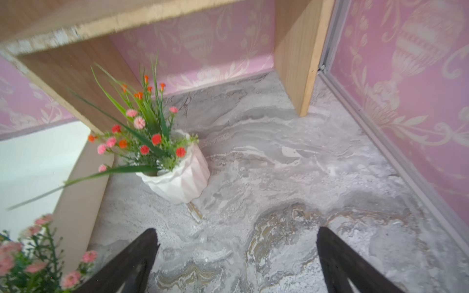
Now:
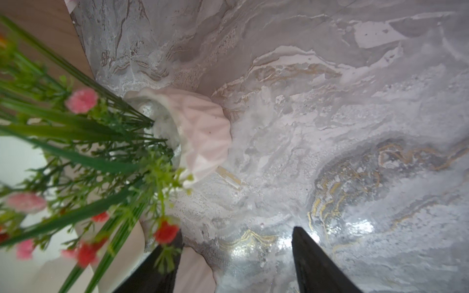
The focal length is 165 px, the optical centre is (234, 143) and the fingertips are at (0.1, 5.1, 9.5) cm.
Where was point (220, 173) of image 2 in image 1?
[189, 208]
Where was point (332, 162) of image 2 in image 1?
[266, 212]
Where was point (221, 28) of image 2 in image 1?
[222, 131]
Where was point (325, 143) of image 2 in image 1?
[263, 199]
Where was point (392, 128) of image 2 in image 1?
[298, 197]
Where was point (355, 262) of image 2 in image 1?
out of view
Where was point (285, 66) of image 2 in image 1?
[249, 154]
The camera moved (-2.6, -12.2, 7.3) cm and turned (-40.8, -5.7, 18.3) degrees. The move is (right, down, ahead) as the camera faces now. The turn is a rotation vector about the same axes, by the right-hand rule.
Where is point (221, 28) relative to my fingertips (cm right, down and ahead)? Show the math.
In image 1: (222, 131)
Lens distortion: small, but non-square pixels can throw off triangulation
Estimated depth ≈ 18.0 cm
Right of the camera ≈ -1.5 cm
Down from the camera ≈ -11.8 cm
From the fingertips = (right, down, depth) - fingertips = (-1.5, -11.8, 18.0) - (0.1, 5.1, 9.5) = (-1.6, -16.9, 8.5) cm
Between the fingers? no
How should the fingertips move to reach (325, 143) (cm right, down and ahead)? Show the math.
In image 1: (263, 199)
Lens distortion: small, but non-square pixels can throw off triangulation
Estimated depth ≈ 16.1 cm
Right of the camera = (x - centre x) * depth / focal length = (325 - 234) * 16.1 / 165 = 8.9 cm
Down from the camera = (y - centre y) * depth / focal length = (143 - 143) * 16.1 / 165 = 0.0 cm
From the fingertips = (right, down, depth) - fingertips = (8.9, 0.0, 16.1) - (0.1, 5.1, 9.5) = (8.8, -5.1, 6.6) cm
Between the fingers? no
